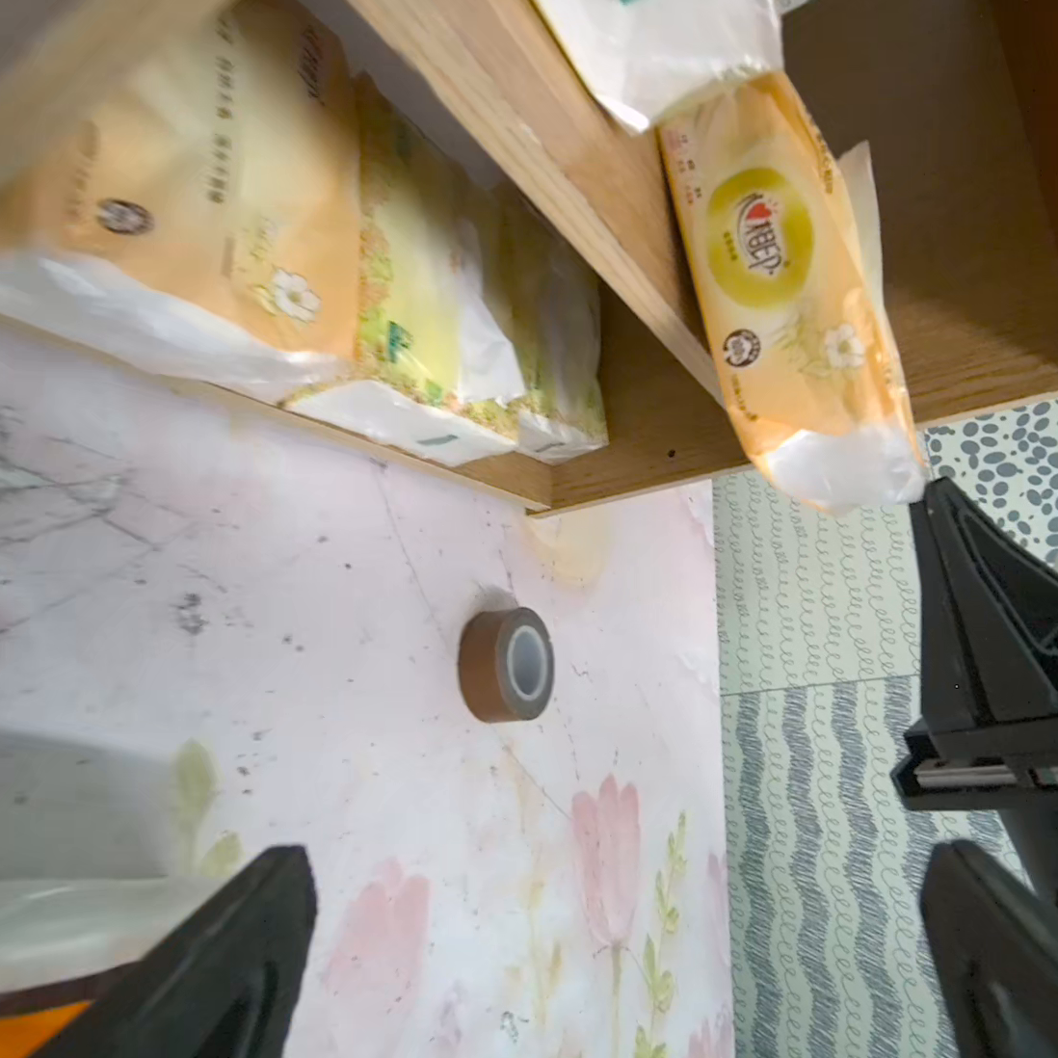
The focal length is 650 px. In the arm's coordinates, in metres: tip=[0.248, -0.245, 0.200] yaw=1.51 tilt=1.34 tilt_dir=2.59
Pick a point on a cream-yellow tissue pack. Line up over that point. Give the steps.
Cream-yellow tissue pack: at (776, 208)
Where the gripper would land: (122, 902)
Error right in the picture ≈ 0.029 m
Error up in the picture ≈ 0.165 m
Picture right, in the arm's axes = (cos(yaw), sin(yaw)) = (cos(1.51), sin(1.51)) = (0.061, 0.998)
Picture up, in the arm's axes = (-sin(yaw), cos(yaw)) = (-0.998, 0.061)
Move = error right * picture right + error up * picture up = 0.029 * (0.061, 0.998) + 0.165 * (-0.998, 0.061) = (-0.163, 0.039) m
Target = tip + move = (0.248, -0.245) + (-0.163, 0.039) = (0.085, -0.206) m
Distance to move = sqrt((-0.163)^2 + 0.039^2) = 0.168 m
Lined up already (within 0.02 m)? 0.168 >= 0.02, so no
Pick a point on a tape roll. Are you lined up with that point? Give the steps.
Tape roll: at (506, 650)
Where the gripper would land: (122, 902)
Error right in the picture ≈ 0.168 m
Error up in the picture ≈ 0.116 m
Picture right, in the arm's axes = (cos(yaw), sin(yaw)) = (cos(1.51), sin(1.51)) = (0.061, 0.998)
Picture up, in the arm's axes = (-sin(yaw), cos(yaw)) = (-0.998, 0.061)
Move = error right * picture right + error up * picture up = 0.168 * (0.061, 0.998) + 0.116 * (-0.998, 0.061) = (-0.106, 0.175) m
Target = tip + move = (0.248, -0.245) + (-0.106, 0.175) = (0.142, -0.070) m
Distance to move = sqrt((-0.106)^2 + 0.175^2) = 0.205 m
Lined up (within 0.02 m)? 0.205 >= 0.02, so no
